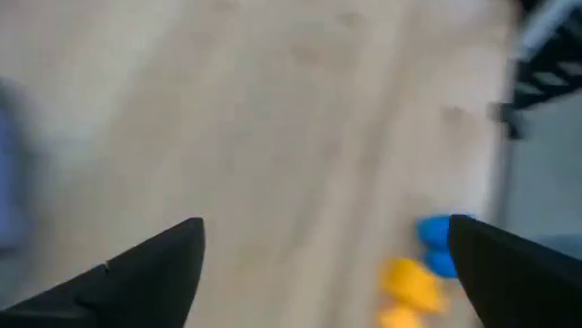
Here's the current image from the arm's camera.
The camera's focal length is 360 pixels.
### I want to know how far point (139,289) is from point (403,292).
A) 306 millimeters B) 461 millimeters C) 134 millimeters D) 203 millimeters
A) 306 millimeters

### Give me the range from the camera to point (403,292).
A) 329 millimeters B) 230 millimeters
A) 329 millimeters

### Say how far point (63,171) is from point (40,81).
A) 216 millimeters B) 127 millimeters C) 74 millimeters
C) 74 millimeters

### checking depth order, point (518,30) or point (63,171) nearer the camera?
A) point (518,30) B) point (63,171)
B) point (63,171)

